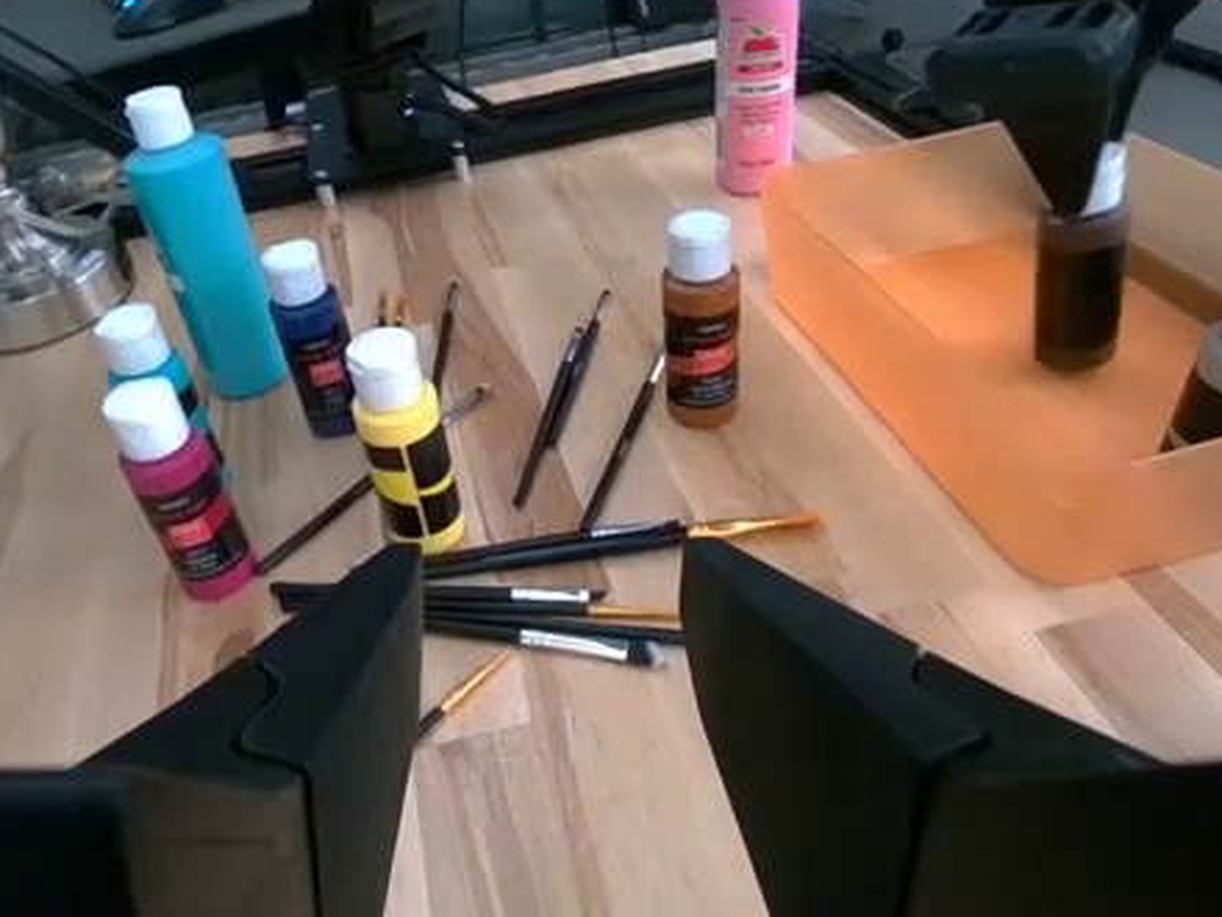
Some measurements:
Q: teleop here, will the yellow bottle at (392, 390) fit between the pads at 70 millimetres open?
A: Yes
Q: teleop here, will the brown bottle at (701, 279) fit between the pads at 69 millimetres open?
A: Yes
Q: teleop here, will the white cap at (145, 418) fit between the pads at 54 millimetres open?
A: Yes
